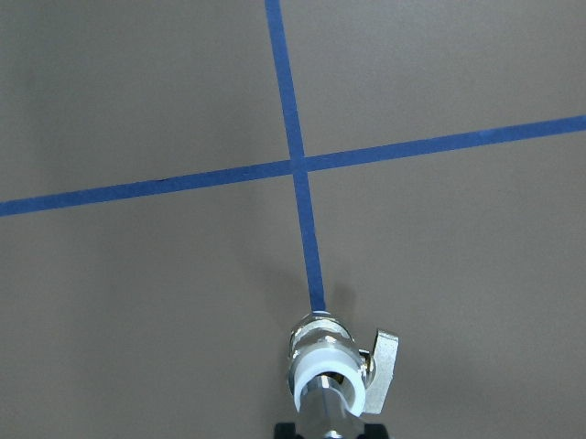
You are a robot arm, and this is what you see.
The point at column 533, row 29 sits 279 millimetres from the camera.
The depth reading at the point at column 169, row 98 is 290 millimetres.
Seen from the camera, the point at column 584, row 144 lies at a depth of 279 millimetres.
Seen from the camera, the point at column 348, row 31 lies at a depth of 284 millimetres.
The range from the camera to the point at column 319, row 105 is 287 millimetres.
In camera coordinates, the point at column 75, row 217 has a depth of 296 millimetres.
